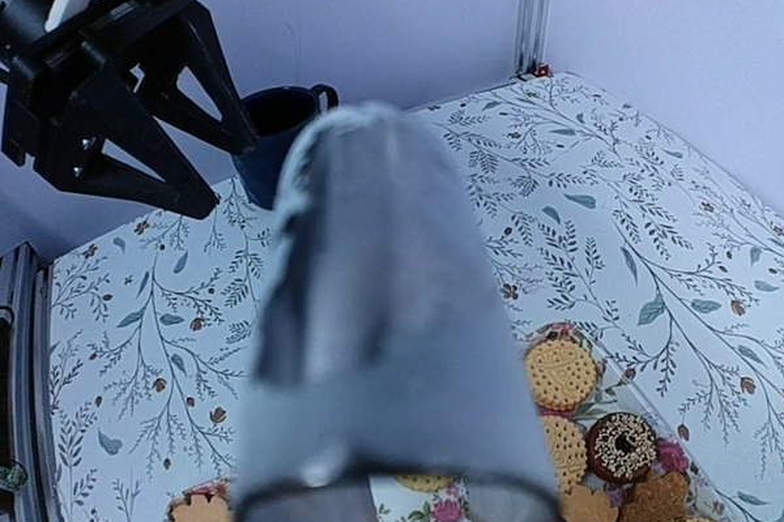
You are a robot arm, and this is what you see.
(1) Would cropping away the right half of this picture keep the part of the floral tray at (614, 396) in view?
Solution: no
(2) If the image is split into two equal columns numbered 0 and 1 from the right, which holds the floral tray at (614, 396), column 0 or column 1?
Solution: column 0
(3) From the camera's view, if the gripper moved a little leftward, would the space between it and the dark blue mug at (280, 110) get smaller or larger?
Solution: smaller
